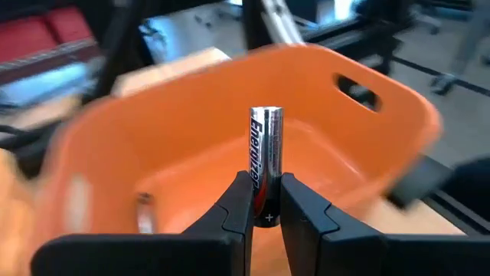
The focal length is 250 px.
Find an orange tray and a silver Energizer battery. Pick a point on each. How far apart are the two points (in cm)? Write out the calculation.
Orange tray: pixel (155, 142), depth ≈ 21.3 cm
Silver Energizer battery: pixel (266, 116), depth ≈ 9.5 cm
Difference across the image ≈ 8.6 cm
Depth difference = 21.3 - 9.5 = 11.8 cm
Distance = sqrt(difference across the image^2 + depth difference^2) = sqrt(8.6^2 + 11.8^2) = 14.6 cm
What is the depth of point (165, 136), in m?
0.21
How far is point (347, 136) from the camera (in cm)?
20.3
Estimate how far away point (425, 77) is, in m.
1.71
